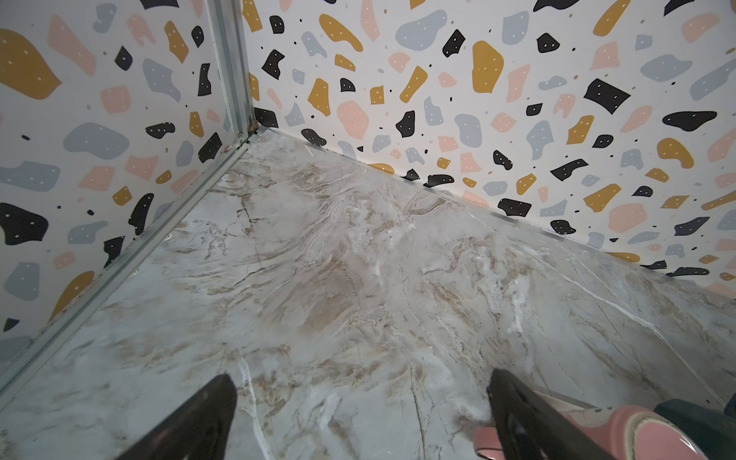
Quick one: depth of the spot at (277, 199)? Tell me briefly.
It's roughly 385 mm from the lens.

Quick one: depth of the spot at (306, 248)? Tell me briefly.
It's roughly 347 mm from the lens.

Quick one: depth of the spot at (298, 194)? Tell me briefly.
It's roughly 398 mm from the lens.

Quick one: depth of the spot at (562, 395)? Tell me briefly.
It's roughly 306 mm from the lens.

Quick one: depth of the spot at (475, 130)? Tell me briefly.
It's roughly 409 mm from the lens.

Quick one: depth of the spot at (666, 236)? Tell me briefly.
It's roughly 451 mm from the lens.

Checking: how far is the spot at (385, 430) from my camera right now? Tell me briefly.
Somewhere near 252 mm.

